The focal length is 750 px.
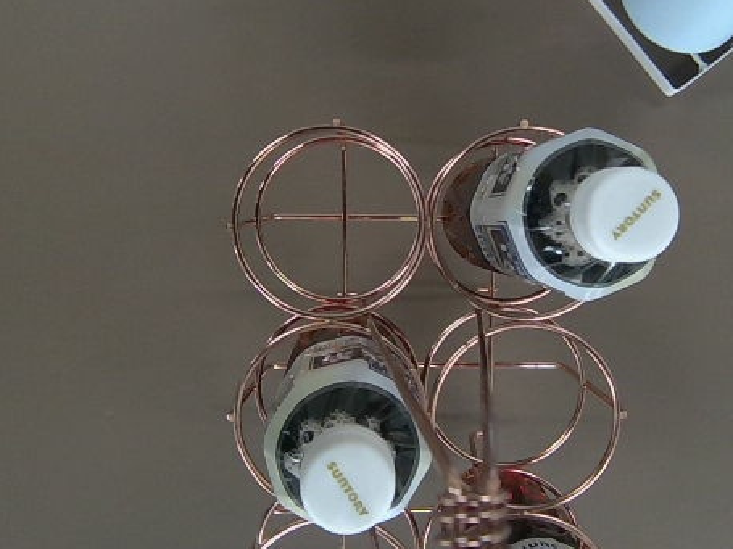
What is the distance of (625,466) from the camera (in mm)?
491

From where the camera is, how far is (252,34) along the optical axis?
0.496 meters

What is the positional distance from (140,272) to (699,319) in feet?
1.218

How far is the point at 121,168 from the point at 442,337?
0.789 ft

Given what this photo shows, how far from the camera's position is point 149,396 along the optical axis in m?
0.515

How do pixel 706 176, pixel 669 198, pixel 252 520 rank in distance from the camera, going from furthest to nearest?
pixel 252 520 > pixel 706 176 > pixel 669 198

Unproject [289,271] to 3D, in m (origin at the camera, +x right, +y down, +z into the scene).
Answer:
(-0.051, -0.002, 0.503)

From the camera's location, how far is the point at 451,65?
0.487m

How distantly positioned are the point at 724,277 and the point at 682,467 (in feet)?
0.421

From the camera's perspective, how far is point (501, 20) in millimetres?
482

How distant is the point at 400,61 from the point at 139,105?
0.577 ft

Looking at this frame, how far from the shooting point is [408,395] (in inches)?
12.50

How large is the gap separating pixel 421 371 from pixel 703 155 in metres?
0.232

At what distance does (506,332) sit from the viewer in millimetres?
492

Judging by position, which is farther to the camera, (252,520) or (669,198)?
(252,520)

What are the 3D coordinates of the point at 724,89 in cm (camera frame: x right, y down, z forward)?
(23.3, -12.1, 47.3)

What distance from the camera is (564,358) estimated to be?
19.33 inches

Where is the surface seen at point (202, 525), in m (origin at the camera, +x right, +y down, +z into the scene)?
(-0.110, 0.168, 0.517)

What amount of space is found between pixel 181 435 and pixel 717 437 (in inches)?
14.00

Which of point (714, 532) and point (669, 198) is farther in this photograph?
point (714, 532)

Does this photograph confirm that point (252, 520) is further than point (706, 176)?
Yes

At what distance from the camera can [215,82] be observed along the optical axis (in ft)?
1.641

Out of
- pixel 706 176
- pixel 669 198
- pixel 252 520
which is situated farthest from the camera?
pixel 252 520
